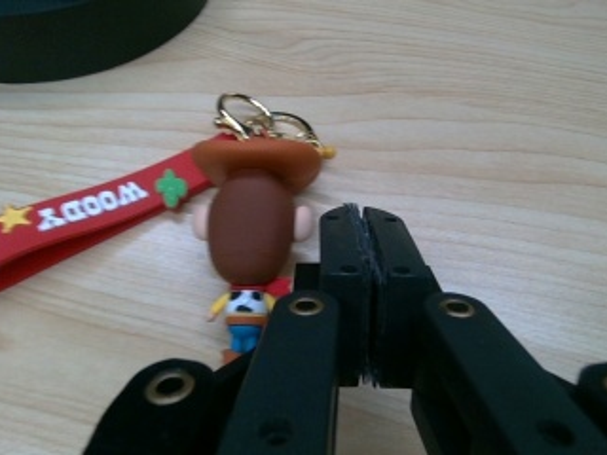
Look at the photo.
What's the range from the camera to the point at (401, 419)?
Around 11.6 centimetres.
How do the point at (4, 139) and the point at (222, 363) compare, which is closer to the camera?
The point at (222, 363).
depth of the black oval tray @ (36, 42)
Around 16.3 centimetres.
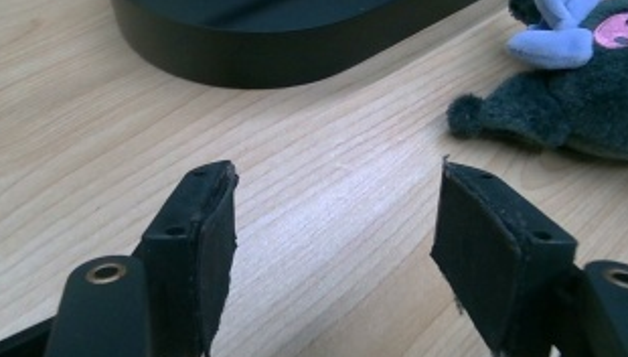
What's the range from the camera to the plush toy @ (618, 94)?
Around 15.9 centimetres.
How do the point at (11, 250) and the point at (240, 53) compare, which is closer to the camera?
The point at (11, 250).
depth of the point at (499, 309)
Around 7.8 centimetres.
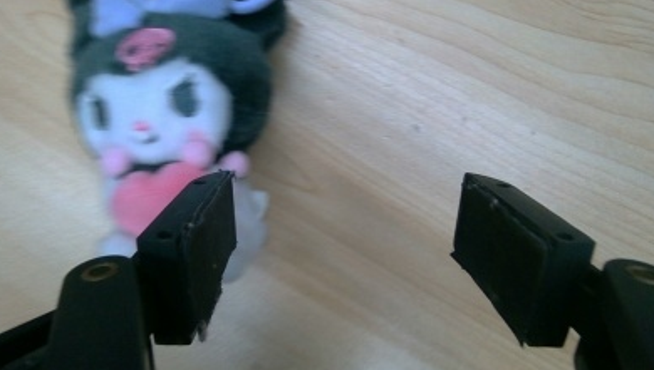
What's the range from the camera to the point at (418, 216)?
Around 16.7 centimetres.
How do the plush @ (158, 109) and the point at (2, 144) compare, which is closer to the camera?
The plush @ (158, 109).
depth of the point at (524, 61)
Around 17.3 centimetres.
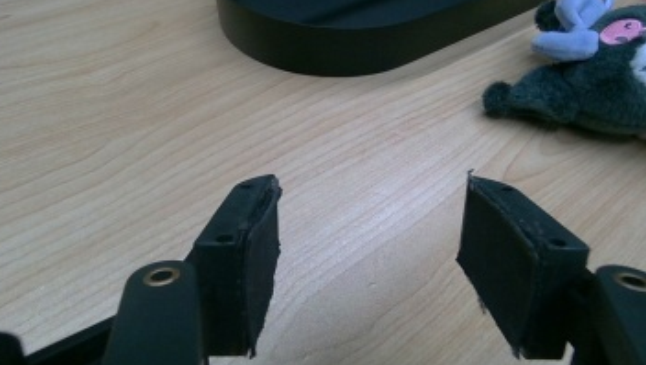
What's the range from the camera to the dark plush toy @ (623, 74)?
Around 17.6 centimetres.
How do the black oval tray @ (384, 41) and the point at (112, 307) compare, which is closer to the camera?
The point at (112, 307).
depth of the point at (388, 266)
Around 15.4 centimetres.
